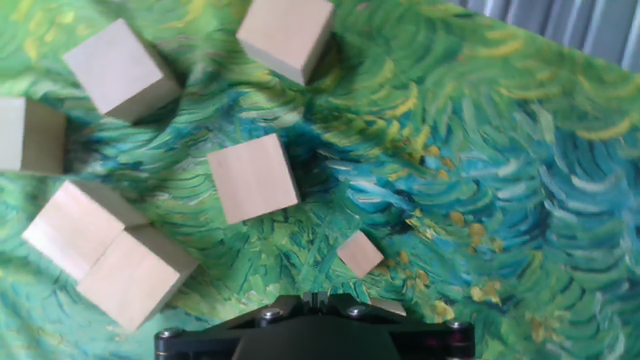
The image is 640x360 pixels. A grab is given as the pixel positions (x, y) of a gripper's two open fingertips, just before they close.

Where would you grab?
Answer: [[337, 271], [379, 233]]

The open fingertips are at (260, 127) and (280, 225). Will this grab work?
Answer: Yes

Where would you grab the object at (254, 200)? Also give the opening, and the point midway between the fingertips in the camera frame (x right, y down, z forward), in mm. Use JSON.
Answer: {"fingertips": [[212, 193], [301, 166]], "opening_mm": 81, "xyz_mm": [-57, 3, 392]}

